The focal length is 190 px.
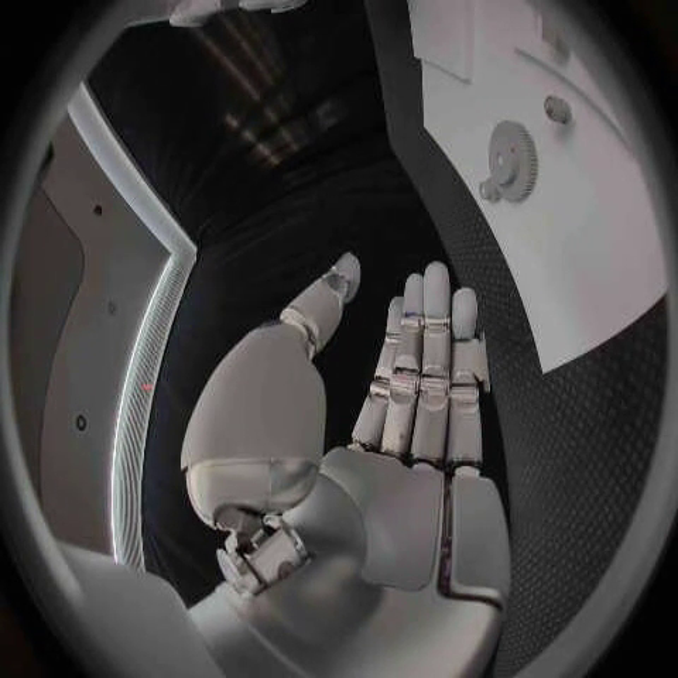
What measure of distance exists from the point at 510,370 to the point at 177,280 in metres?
2.15

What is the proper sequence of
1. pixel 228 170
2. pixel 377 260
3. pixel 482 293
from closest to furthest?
1. pixel 482 293
2. pixel 377 260
3. pixel 228 170

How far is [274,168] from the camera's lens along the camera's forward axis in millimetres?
1170

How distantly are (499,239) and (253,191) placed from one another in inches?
66.10

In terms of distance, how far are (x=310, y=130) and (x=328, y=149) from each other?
6.53 inches

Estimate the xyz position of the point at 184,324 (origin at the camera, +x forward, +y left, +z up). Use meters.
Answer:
(1.308, 1.347, 0.096)

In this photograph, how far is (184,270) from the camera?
1410mm

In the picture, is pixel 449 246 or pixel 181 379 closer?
pixel 449 246

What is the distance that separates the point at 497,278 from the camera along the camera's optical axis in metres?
0.19

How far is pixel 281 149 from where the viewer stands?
1.05m

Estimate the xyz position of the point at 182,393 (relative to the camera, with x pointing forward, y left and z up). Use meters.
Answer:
(1.109, 1.182, -0.327)

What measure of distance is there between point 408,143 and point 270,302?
0.86 m

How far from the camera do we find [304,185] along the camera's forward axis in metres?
1.16

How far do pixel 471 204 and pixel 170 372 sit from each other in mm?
1990

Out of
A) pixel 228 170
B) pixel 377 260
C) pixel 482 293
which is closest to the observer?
pixel 482 293

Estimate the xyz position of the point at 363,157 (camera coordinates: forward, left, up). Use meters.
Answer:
(1.003, -0.133, 0.909)

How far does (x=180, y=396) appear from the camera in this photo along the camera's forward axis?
111.6cm

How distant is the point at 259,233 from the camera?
1.20m

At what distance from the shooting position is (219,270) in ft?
4.21

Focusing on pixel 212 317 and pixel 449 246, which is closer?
pixel 449 246

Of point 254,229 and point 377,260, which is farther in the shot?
point 254,229

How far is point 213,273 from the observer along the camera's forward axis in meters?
1.31

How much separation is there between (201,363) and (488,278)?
1471mm
